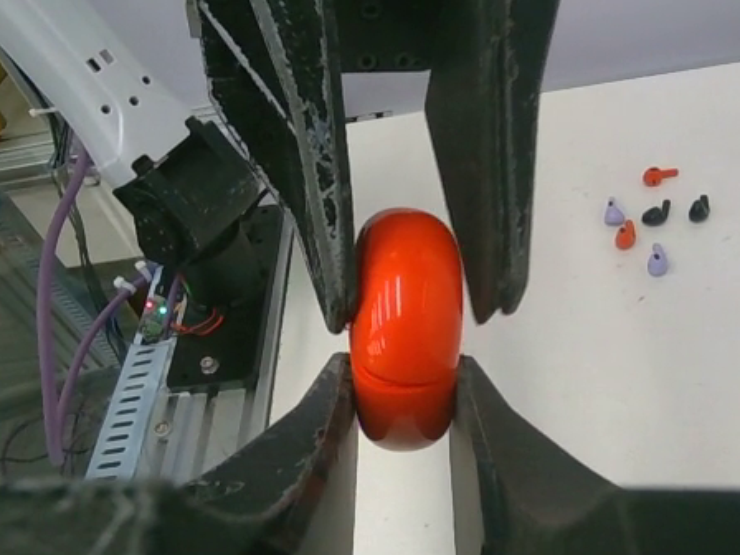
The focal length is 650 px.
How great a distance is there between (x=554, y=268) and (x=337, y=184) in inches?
15.98

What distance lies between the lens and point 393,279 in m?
0.113

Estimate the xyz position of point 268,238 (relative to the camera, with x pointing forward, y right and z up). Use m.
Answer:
(0.575, -0.088, 0.034)

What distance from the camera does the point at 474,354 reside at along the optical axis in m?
0.452

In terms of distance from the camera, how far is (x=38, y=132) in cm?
82.1

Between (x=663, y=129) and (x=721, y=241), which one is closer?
(x=721, y=241)

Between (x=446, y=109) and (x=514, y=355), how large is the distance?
323 millimetres

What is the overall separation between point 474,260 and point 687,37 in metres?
0.717

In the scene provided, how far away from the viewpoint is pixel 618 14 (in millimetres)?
691

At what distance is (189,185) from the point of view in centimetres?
43.7

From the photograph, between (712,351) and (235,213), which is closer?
(712,351)

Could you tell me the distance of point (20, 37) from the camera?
0.390 m

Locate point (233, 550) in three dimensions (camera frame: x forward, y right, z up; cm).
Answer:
(4.6, -1.0, -1.9)

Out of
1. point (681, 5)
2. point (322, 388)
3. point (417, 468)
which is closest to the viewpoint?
point (322, 388)

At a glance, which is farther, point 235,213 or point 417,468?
point 235,213

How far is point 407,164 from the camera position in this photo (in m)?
0.622

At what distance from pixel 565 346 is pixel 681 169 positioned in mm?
217

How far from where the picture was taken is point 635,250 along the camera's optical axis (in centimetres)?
48.6

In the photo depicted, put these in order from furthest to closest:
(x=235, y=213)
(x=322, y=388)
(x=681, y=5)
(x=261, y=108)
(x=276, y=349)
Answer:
(x=681, y=5)
(x=276, y=349)
(x=235, y=213)
(x=261, y=108)
(x=322, y=388)

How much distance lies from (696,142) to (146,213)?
46.2 centimetres

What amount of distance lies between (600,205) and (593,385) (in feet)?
0.592

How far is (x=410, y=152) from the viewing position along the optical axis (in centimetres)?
63.3

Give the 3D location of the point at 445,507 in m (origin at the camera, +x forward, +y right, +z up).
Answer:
(0.380, 0.045, -0.138)
